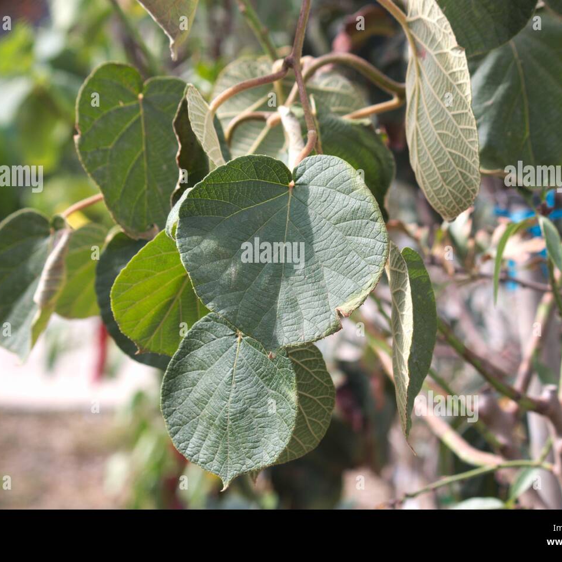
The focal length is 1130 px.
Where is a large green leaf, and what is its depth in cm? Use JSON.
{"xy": [301, 237], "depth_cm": 65.6}
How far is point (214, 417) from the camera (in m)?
0.675
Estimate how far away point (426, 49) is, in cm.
71.0
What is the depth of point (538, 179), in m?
0.796
